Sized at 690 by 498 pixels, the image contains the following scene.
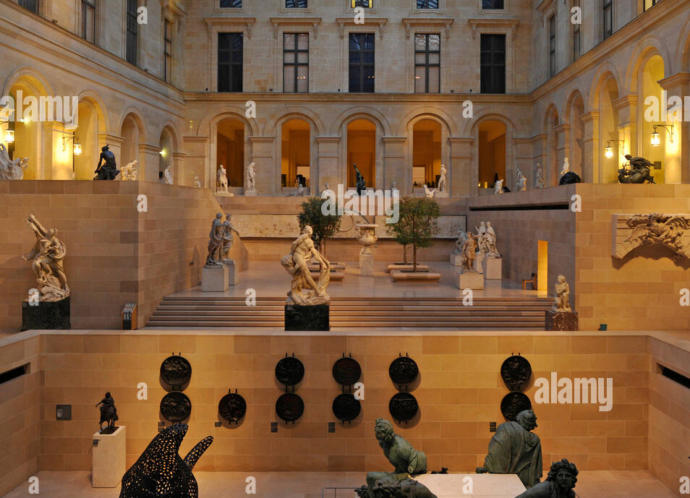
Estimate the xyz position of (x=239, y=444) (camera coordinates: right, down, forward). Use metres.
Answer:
(-1.94, 3.58, 10.85)

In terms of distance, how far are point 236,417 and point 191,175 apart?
81.4ft

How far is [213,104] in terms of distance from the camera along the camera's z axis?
33869 mm

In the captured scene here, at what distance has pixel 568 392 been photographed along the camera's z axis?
10.8 metres

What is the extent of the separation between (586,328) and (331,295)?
6.50m

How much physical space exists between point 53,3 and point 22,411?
16651 mm

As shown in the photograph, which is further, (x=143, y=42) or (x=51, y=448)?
(x=143, y=42)

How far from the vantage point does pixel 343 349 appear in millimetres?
10831

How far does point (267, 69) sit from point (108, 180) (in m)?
21.7

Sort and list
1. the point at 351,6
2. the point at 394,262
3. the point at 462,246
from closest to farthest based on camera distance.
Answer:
the point at 462,246, the point at 394,262, the point at 351,6

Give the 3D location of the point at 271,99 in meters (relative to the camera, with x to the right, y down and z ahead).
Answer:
(-4.22, -8.65, 33.71)

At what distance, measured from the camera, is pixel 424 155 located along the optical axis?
4211cm

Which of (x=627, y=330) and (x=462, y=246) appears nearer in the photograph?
(x=627, y=330)

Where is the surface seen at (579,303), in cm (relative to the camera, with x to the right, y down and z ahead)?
(545, 125, 1343)

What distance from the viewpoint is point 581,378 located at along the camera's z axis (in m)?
10.8

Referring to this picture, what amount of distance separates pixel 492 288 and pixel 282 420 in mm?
9122

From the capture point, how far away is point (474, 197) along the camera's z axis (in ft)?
84.5

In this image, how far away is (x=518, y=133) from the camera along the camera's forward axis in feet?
109

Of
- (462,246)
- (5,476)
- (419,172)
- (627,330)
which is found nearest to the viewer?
(5,476)

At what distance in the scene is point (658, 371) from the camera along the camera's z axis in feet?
34.9

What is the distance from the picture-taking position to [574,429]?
1077 cm

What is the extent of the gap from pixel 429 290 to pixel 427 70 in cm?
2073
